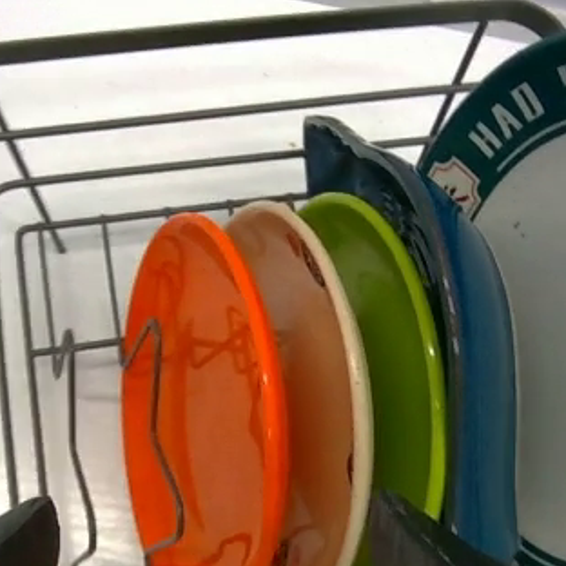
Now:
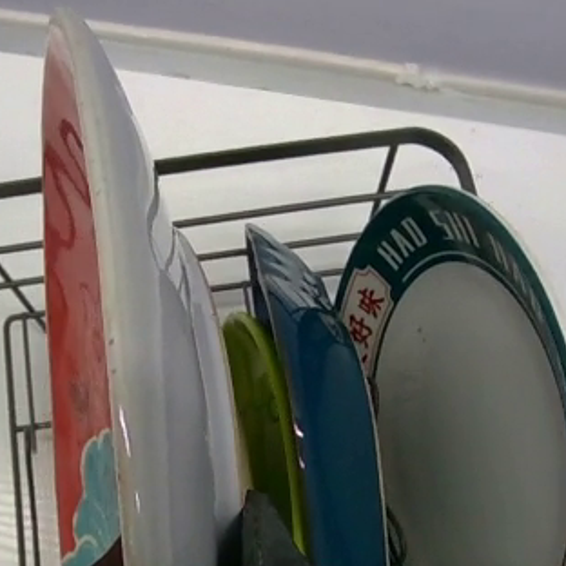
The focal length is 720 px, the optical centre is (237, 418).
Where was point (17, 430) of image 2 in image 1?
[34, 354]
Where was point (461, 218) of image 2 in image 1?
out of view
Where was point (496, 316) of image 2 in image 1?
out of view
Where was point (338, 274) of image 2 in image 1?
hidden
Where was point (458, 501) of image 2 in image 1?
out of view
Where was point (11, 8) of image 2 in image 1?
out of view
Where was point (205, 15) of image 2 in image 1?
out of view
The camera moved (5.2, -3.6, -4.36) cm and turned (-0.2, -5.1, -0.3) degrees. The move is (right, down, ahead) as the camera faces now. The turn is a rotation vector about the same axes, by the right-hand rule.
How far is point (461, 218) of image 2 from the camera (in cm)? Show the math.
Same point in image 1: out of view, so can't triangulate
Depth ≈ 23.5 cm
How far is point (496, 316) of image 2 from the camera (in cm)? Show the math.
Same point in image 1: out of view, so can't triangulate
Depth ≈ 23.8 cm
